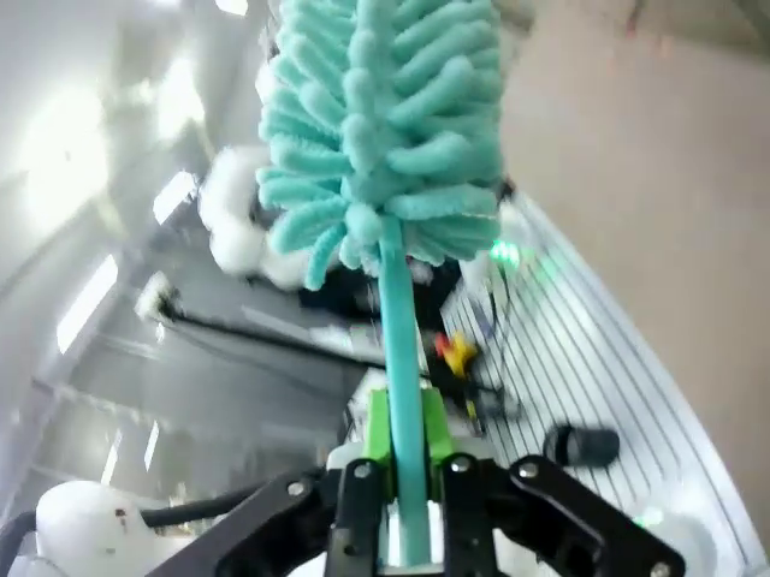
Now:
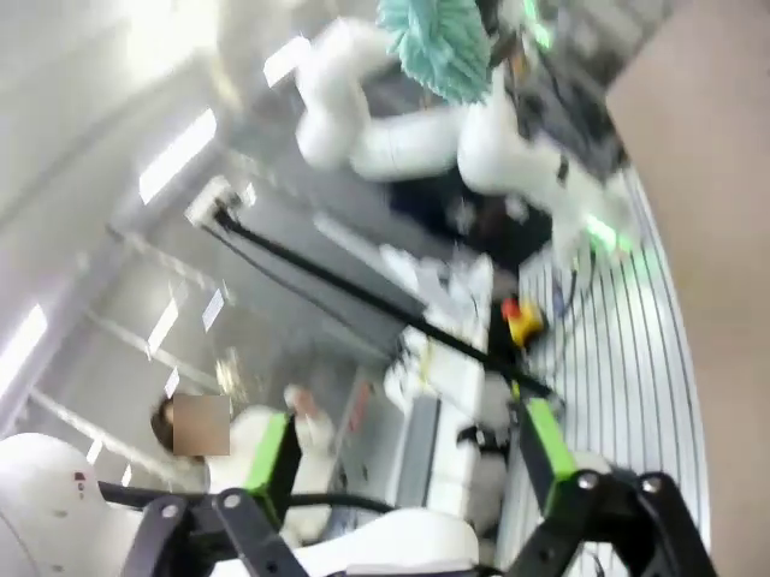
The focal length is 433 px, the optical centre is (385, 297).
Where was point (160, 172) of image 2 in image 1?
[72, 317]
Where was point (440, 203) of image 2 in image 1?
[348, 291]
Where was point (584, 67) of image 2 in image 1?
hidden
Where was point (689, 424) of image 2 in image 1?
[640, 366]
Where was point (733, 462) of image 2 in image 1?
[687, 353]
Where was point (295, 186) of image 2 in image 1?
[203, 308]
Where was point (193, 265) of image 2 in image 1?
[122, 403]
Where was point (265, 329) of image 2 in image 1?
[210, 452]
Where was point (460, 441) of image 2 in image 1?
hidden
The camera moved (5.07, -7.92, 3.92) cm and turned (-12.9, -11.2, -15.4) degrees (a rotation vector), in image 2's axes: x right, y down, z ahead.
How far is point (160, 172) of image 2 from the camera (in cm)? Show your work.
In image 1: (72, 317)
Lens distortion: too large to triangulate
Depth ~ 286.7 cm
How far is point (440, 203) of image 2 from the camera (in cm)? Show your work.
In image 1: (348, 291)
Lens distortion: small
Without the rotation = (348, 291) rotated by (12.9, 11.2, 15.4) degrees = (449, 194)
Shift in x = 449 - 440 = 9 px, too small to triangulate
Depth ~ 287.6 cm
